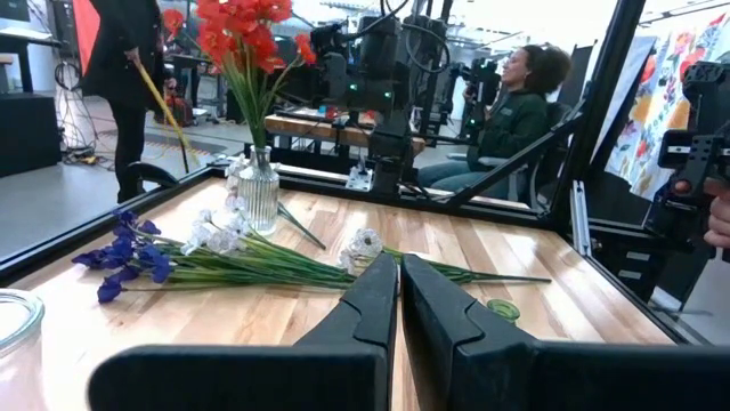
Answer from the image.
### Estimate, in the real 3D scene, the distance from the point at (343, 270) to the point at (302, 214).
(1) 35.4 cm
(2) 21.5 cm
2

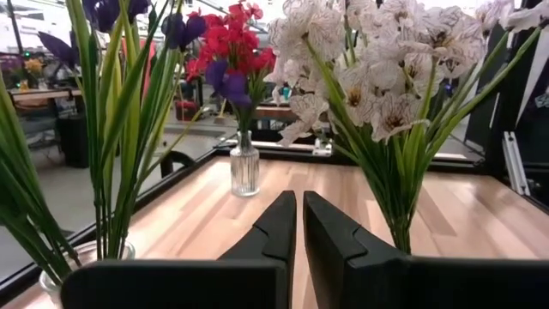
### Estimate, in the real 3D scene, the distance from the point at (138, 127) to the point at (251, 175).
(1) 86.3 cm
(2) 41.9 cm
2

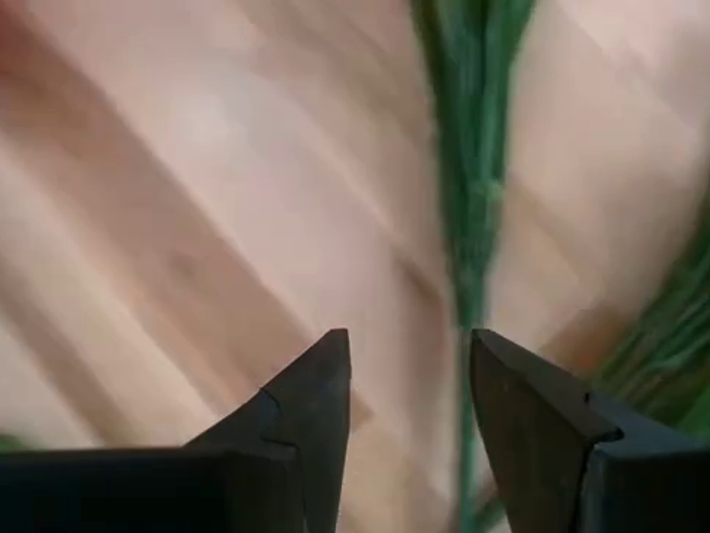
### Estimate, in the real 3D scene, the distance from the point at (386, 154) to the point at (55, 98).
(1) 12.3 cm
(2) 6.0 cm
1

